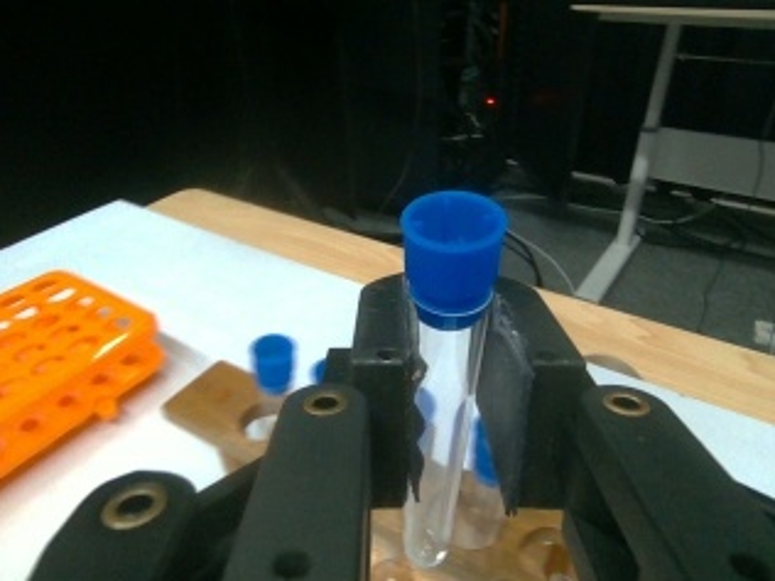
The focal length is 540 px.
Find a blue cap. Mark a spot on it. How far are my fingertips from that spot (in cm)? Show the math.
Where the fingertips would meet: pixel (433, 324), depth ≈ 11.2 cm
Blue cap: pixel (452, 221), depth ≈ 7.6 cm
Ahead = object depth − fingertip depth = 7.6 − 11.2 = -3.6 cm
Right of the fingertips ≈ 0.0 cm
Down from the fingertips ≈ -1.7 cm
Total distance = √(ahead² + right² + down²) = √((-3.6)² + 0.0² + (-1.7)²) = 4.0 cm
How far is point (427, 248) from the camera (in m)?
0.069
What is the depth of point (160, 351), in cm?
36.1
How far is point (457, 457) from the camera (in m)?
0.098
